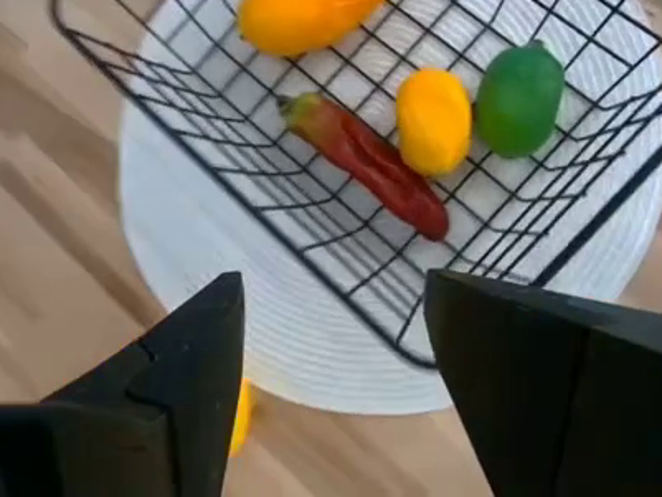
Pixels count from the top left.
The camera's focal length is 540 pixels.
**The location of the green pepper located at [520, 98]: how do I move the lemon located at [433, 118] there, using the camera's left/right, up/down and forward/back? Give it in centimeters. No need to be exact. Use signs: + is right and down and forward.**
[5, -1, -1]

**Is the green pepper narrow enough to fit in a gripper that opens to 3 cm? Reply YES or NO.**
NO

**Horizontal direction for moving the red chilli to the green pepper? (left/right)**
right

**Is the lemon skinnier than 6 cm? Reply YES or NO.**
YES

